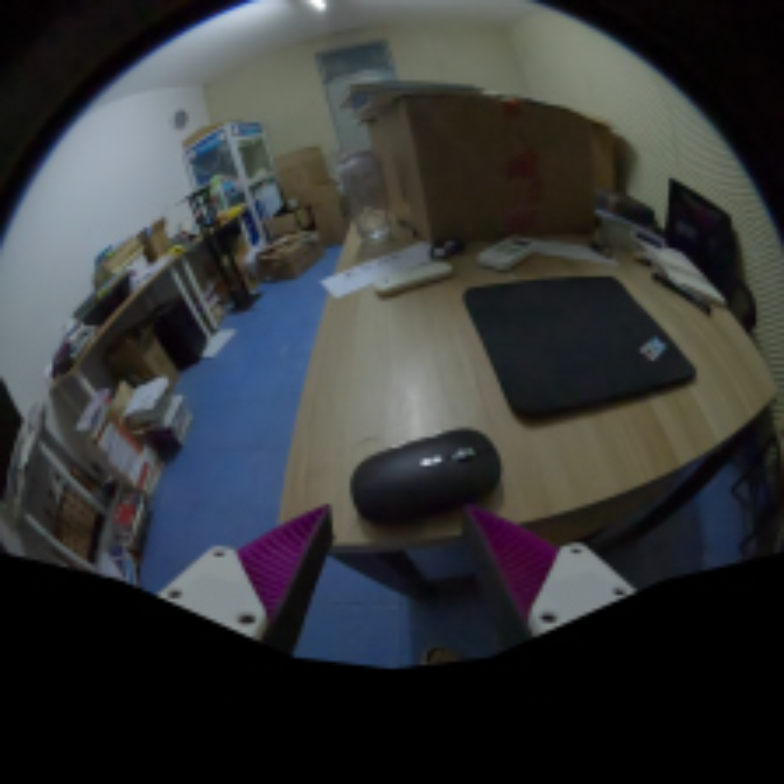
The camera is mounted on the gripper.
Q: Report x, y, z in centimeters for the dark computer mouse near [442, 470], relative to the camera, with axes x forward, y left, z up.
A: (19.0, -3.2, -5.1)
